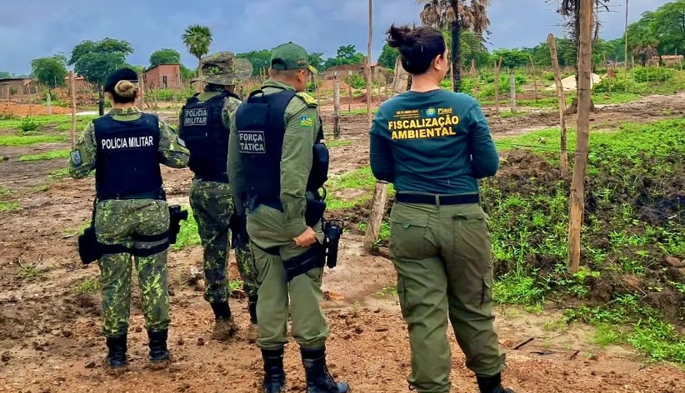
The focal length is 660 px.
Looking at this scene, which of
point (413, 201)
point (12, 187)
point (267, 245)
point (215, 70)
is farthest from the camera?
point (12, 187)

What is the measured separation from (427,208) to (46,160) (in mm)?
16565

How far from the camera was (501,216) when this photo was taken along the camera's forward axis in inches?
299

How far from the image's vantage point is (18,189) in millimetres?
12650

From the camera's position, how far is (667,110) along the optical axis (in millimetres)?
20501

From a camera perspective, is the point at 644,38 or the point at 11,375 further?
the point at 644,38

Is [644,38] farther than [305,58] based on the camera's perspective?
Yes

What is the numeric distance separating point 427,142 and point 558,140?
1279cm

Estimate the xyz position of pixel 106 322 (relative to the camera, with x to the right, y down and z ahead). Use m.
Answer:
(-1.49, 0.80, 4.18)

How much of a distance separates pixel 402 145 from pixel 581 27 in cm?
296

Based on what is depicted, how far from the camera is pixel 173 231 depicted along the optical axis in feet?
14.4

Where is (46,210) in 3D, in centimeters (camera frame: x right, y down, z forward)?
(-460, 21, 1028)

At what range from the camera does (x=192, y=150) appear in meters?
4.55

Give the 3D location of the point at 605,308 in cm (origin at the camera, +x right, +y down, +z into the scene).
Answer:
(195, 83, 484)

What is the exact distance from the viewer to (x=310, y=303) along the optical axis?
3569 mm

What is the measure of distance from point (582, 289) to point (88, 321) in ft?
12.7

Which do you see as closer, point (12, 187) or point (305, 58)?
point (305, 58)

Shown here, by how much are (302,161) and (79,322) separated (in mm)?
2844

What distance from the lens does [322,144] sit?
3.60 m

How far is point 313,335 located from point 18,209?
8.54 meters

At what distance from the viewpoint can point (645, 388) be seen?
3593 mm

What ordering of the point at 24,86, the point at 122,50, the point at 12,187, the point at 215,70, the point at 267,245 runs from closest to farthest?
the point at 267,245
the point at 215,70
the point at 12,187
the point at 24,86
the point at 122,50

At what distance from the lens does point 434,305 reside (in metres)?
3.03
